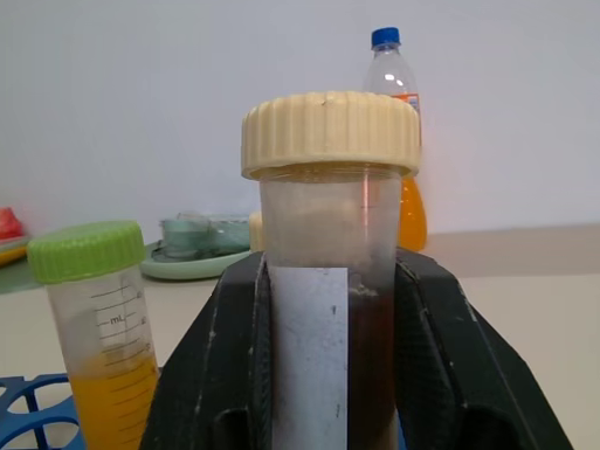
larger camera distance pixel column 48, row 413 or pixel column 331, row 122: Pixel column 48, row 413
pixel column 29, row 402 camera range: 8.0 inches
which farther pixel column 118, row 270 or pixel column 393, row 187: Pixel column 118, row 270
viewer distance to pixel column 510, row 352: 2.5 inches
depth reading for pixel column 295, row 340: 3.0 inches
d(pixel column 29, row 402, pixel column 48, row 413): 1.5 inches
